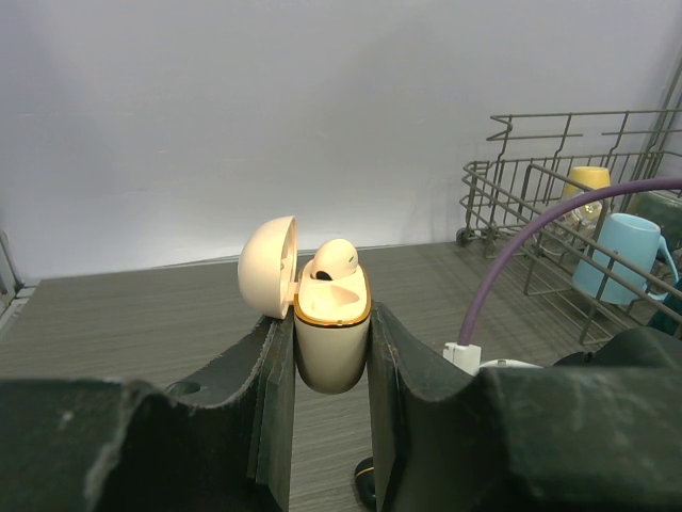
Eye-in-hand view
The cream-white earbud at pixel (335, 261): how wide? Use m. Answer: 0.015 m
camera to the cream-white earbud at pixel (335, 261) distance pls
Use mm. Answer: 138 mm
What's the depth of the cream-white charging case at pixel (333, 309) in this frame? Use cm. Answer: 11.8 cm
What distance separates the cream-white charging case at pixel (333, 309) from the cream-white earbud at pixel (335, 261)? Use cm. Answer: 2.4 cm
